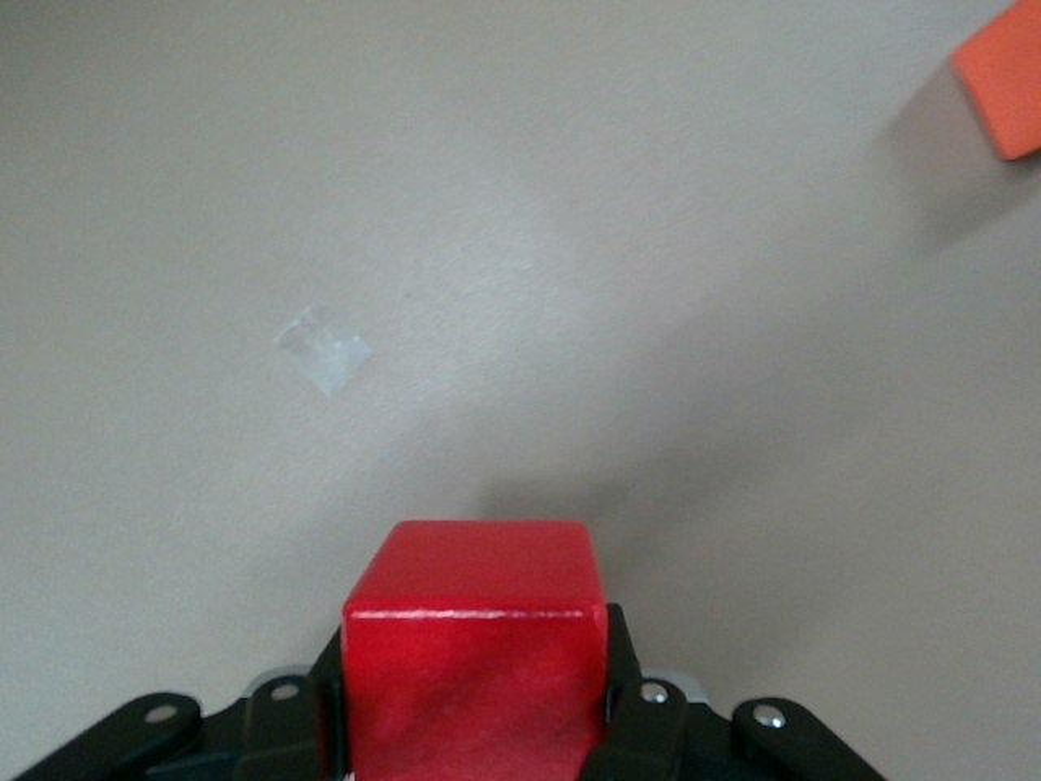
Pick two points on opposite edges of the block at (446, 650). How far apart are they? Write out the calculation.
Real size ≈ 4.8 cm
Edges: (344, 650), (605, 650)
Size in the image = 605 − 344 = 261 px
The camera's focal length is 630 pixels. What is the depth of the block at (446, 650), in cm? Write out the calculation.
Depth = focal length × real size / size in the image = 630 × 4.8 / 261 = 11.6 cm
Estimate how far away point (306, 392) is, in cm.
23.1
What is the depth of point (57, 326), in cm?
22.6
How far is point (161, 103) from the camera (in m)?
0.229
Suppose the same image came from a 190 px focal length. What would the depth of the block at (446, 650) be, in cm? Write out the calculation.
Depth = focal length × real size / size in the image = 190 × 4.8 / 261 = 3.5 cm
